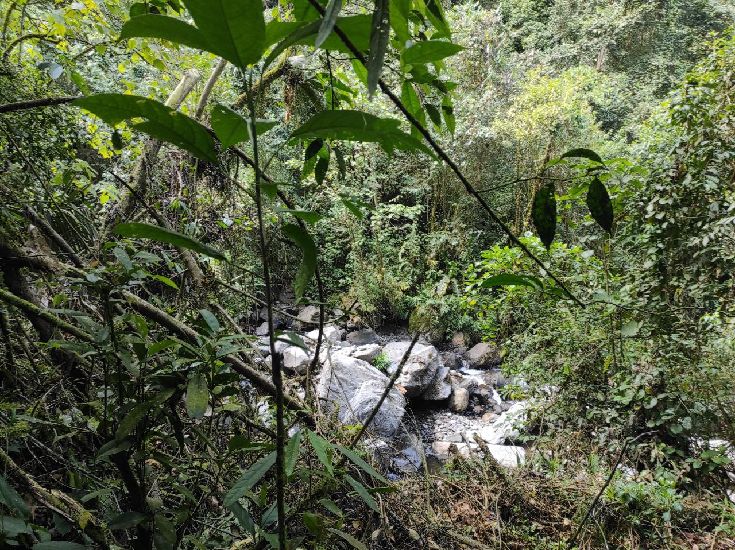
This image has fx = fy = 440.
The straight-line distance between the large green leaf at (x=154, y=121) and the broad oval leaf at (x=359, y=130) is 25.2cm.
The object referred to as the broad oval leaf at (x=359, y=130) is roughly 16.5cm long.
